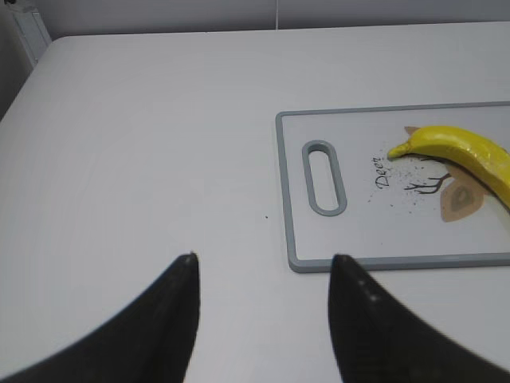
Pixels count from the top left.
[request] Horizontal alignment with the banana located at column 468, row 149 requires moving which way, left or right?
[reply] right
[request] Is the cutting board located at column 409, row 211 further left than the gripper is?
[reply] no
[request] What forward advance puts the fingertips level with the cutting board located at column 409, row 211? In inches, please. No need to be exact. Just the number.
[reply] 11
[request] If we only count the gripper's forward direction, how far is the banana located at column 468, row 149 from the fingertips? In inches, please. No need to be exact. Just the number.
[reply] 12
